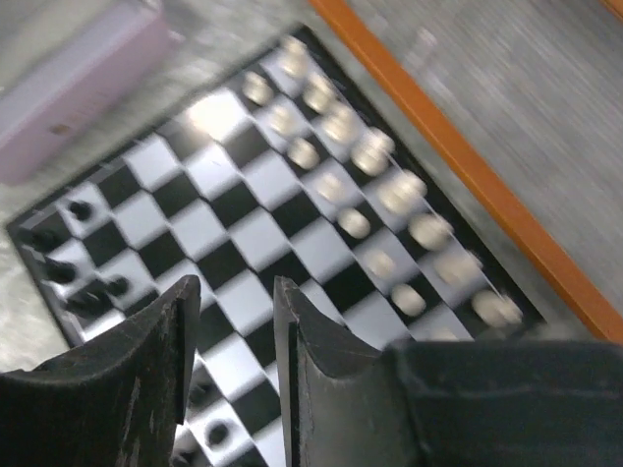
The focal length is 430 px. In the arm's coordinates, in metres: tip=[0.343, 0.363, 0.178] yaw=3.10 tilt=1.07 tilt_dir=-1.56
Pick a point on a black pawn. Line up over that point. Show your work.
Black pawn: pixel (61, 270)
Where the gripper would land: (266, 302)
Error right in the picture ≈ -0.146 m
Error up in the picture ≈ 0.022 m
Picture right, in the arm's axes = (cos(yaw), sin(yaw)) = (cos(3.10), sin(3.10)) = (-0.999, 0.042)
Picture up, in the arm's axes = (-sin(yaw), cos(yaw)) = (-0.042, -0.999)
Move = error right × picture right + error up × picture up = -0.146 × (-0.999, 0.042) + 0.022 × (-0.042, -0.999) = (0.145, -0.028) m
Target = tip + move = (0.343, 0.363) + (0.145, -0.028) = (0.488, 0.335) m
Length of the move = √(0.145² + (-0.028)²) = 0.148 m
Lined up to begin with (within 0.02 m)? 0.148 ≥ 0.02, so no
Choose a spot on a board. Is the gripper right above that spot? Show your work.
Board: pixel (211, 202)
Where the gripper would land: (266, 302)
Error right in the picture ≈ -0.040 m
Error up in the picture ≈ 0.072 m
Picture right, in the arm's axes = (cos(yaw), sin(yaw)) = (cos(3.10), sin(3.10)) = (-0.999, 0.042)
Picture up, in the arm's axes = (-sin(yaw), cos(yaw)) = (-0.042, -0.999)
Move = error right × picture right + error up × picture up = -0.040 × (-0.999, 0.042) + 0.072 × (-0.042, -0.999) = (0.037, -0.074) m
Target = tip + move = (0.343, 0.363) + (0.037, -0.074) = (0.380, 0.289) m
Length of the move = √(0.037² + (-0.074)²) = 0.083 m
Lined up (within 0.02 m)? 0.083 ≥ 0.02, so no
